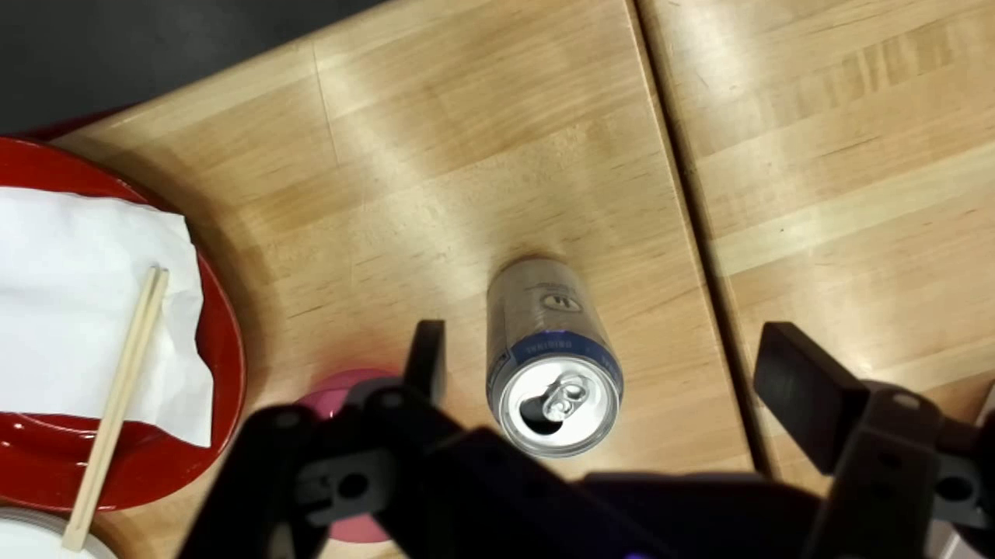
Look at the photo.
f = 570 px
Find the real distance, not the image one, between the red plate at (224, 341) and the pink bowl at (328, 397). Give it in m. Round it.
0.07
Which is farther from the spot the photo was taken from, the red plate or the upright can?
red plate
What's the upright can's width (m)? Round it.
0.06
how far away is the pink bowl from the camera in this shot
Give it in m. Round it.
0.38
